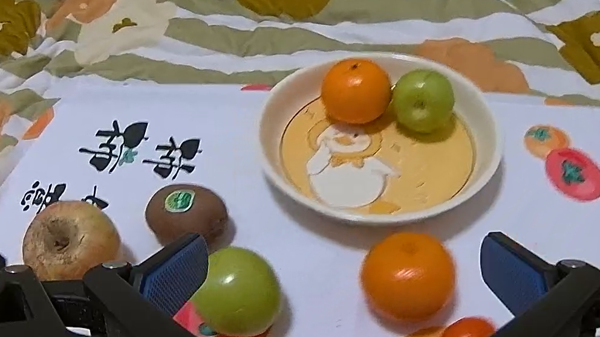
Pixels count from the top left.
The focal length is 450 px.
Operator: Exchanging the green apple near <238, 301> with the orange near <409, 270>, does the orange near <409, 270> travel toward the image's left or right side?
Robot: Left
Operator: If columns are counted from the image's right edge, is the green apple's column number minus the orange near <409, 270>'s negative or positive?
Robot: Positive
